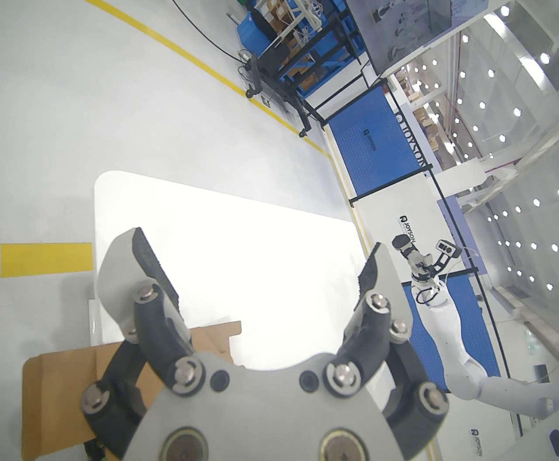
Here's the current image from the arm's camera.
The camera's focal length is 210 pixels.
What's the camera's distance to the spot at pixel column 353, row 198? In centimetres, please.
341.2cm
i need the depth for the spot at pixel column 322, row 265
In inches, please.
24.4in
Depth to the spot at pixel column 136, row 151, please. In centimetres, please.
94.9cm
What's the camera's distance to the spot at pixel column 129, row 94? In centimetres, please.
101.1cm
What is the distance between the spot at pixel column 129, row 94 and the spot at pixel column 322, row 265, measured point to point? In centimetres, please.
124.4cm
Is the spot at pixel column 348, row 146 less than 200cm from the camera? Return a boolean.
false
